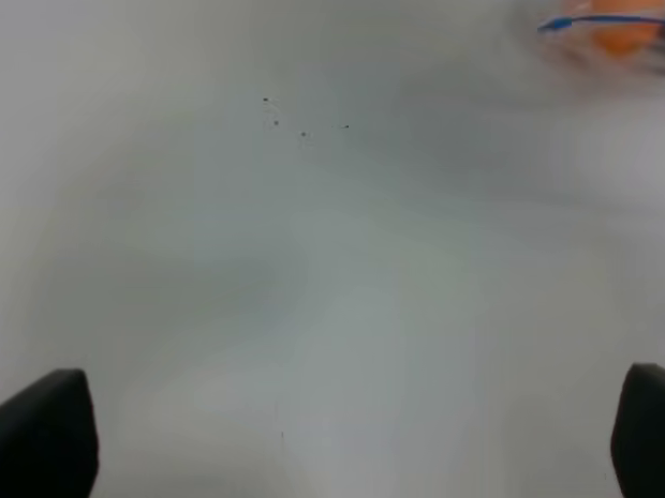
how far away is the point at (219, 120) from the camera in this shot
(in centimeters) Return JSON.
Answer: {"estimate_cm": 48.1}
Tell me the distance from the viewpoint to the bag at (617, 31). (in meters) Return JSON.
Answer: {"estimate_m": 0.532}
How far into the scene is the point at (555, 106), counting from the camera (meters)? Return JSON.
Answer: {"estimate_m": 0.488}
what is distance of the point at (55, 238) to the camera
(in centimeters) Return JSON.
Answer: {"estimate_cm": 42.5}
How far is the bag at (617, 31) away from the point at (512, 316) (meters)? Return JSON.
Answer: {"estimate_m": 0.286}
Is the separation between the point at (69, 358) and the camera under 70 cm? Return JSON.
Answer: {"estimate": true}
